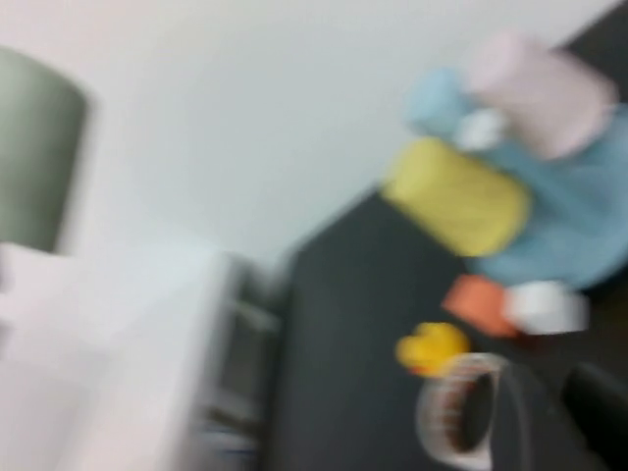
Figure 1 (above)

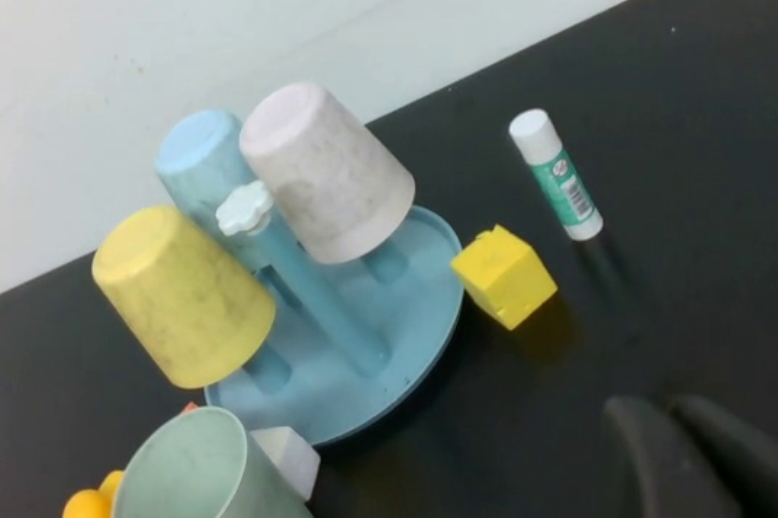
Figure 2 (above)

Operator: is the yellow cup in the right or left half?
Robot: left
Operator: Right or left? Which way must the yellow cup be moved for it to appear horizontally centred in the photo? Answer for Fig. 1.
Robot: left
